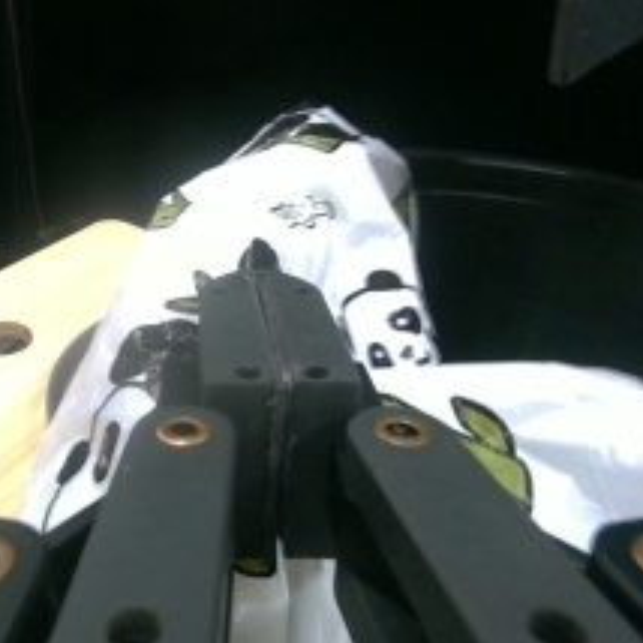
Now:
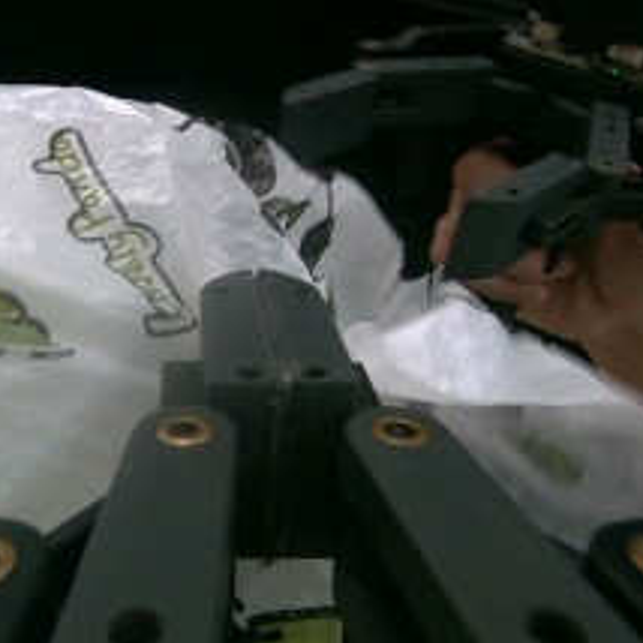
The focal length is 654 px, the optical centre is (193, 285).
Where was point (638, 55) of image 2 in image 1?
out of view
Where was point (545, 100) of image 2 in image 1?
out of view
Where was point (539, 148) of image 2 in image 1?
out of view
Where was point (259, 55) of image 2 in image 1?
out of view
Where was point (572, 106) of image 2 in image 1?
out of view
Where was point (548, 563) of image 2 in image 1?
on the gripper
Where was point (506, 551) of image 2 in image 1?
on the gripper
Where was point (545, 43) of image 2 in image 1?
out of view
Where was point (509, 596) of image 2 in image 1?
on the gripper
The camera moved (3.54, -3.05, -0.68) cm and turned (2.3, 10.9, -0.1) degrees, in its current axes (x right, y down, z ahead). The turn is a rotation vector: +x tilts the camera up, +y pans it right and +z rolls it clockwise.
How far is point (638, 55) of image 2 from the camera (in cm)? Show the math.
In image 1: out of view, so can't triangulate
Depth ~ 21.5 cm
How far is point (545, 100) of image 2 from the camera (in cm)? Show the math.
In image 1: out of view, so can't triangulate
Depth ~ 22.2 cm
